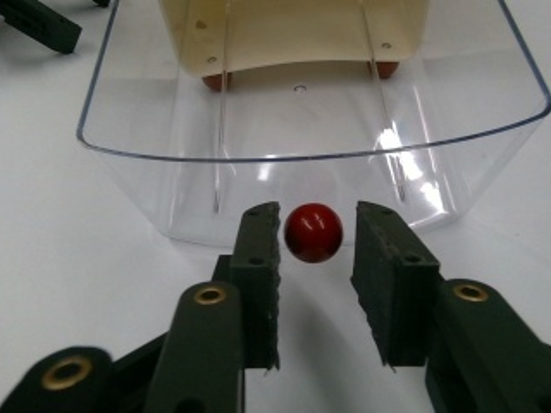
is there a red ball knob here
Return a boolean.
True
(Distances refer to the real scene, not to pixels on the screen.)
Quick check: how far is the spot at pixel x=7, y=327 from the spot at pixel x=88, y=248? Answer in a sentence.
Taking depth into account, the spot at pixel x=7, y=327 and the spot at pixel x=88, y=248 are 3.7 cm apart.
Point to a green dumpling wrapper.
I can't see the green dumpling wrapper here.
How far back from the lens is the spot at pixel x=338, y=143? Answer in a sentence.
The depth of the spot at pixel x=338, y=143 is 17.9 cm.
